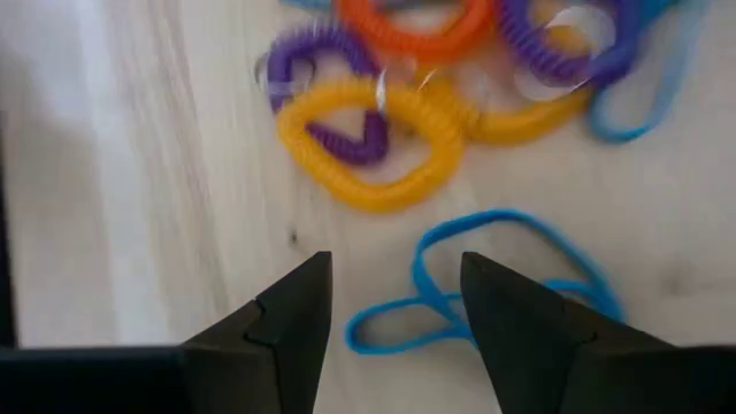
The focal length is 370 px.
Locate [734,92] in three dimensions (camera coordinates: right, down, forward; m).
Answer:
(0.115, -0.035, 0.116)

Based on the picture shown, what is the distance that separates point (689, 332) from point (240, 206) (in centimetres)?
15.1

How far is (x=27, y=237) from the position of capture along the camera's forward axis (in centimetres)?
15.3

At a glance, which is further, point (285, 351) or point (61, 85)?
point (61, 85)

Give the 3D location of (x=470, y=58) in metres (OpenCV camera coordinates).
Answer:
(0.035, -0.049, 0.123)

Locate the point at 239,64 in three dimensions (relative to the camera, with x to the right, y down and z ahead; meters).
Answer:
(-0.049, -0.054, 0.143)

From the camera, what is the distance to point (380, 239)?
0.129 m

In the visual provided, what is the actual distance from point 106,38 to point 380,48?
119 millimetres

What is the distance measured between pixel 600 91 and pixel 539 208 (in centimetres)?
4.3

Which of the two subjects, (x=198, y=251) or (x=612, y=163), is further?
(x=198, y=251)

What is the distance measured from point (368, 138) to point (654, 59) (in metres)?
0.096

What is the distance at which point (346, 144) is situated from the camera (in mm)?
126

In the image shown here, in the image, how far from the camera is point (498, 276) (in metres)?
0.086

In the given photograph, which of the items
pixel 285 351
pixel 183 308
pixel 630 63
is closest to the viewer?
pixel 285 351

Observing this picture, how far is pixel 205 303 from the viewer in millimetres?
137

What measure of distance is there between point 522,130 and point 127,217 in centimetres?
15.0

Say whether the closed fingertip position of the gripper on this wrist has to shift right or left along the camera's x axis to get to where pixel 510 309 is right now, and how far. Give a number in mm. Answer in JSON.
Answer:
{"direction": "right", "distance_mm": 19}

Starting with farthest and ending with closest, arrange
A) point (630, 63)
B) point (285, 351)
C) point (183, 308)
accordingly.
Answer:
point (183, 308)
point (630, 63)
point (285, 351)

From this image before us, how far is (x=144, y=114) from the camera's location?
5.85 inches

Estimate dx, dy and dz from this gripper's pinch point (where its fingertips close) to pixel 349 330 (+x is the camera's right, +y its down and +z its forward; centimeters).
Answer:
(-1.6, 2.4, 1.6)

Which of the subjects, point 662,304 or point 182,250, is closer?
point 662,304

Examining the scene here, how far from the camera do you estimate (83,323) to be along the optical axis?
14.5cm

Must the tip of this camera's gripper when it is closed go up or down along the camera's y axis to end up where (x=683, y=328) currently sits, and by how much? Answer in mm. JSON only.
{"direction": "down", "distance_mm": 19}

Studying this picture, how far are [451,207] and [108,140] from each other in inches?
5.43

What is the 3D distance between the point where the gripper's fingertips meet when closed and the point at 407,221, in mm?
23

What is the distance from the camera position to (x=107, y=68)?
0.503ft

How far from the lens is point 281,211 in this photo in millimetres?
135
